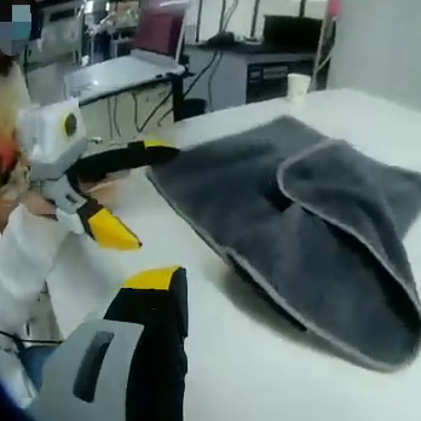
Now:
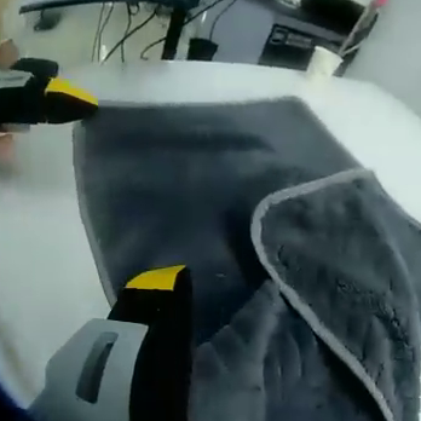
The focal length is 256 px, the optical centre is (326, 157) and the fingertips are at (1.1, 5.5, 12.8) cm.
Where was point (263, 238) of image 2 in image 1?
[285, 186]
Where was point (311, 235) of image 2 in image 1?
[312, 179]
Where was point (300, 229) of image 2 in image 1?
[306, 178]
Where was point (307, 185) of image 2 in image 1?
[301, 153]
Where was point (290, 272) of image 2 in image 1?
[305, 197]
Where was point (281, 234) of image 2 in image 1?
[295, 182]
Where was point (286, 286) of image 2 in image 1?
[303, 203]
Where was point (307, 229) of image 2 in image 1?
[310, 177]
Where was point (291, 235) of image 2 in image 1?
[301, 182]
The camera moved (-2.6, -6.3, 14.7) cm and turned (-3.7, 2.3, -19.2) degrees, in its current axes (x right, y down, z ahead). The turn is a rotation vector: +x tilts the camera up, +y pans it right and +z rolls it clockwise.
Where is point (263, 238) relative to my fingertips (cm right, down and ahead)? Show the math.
Match in image 1: (285, 186)
Lens distortion: small
With the camera's turn undone = (285, 186) rotated by (3.7, -2.3, 19.2) degrees = (270, 153)
Disparity in y = 153 - 238 = -85 px
Pixels from centre = 153 - 157 = -4 px
Depth = (focal length * move down - pixels from centre * move ahead) / disparity = (256 * (-6.3) - (-4) * 14.7) / (-85) = (-1612.8 - (-58.8)) / (-85) = -1554 / (-85) = 18.3 cm
Right of the camera ~ -4.7 cm
Down from the camera ~ 6.1 cm
Offset = (right, down, depth) - fingertips = (-4.7, 6.1, 18.3) - (1.1, 5.5, 12.8) = (-5.8, 0.6, 5.5) cm
Would closing now pinch that exact spot? no
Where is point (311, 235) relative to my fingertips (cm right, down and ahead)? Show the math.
Match in image 1: (312, 179)
Lens distortion: small
With the camera's turn undone = (312, 179) rotated by (3.7, -2.3, 19.2) degrees = (298, 155)
Disparity in y = 155 - 235 = -80 px
Pixels from centre = 155 - 157 = -2 px
Depth = (focal length * move down - pixels from centre * move ahead) / disparity = (256 * (-6.3) - (-2) * 14.7) / (-80) = (-1612.8 - (-29.4)) / (-80) = -1583.4 / (-80) = 19.8 cm
Right of the camera ~ -1.2 cm
Down from the camera ~ 6.2 cm
Offset = (right, down, depth) - fingertips = (-1.2, 6.2, 19.8) - (1.1, 5.5, 12.8) = (-2.3, 0.7, 7.0) cm
Would closing now pinch that exact spot? no
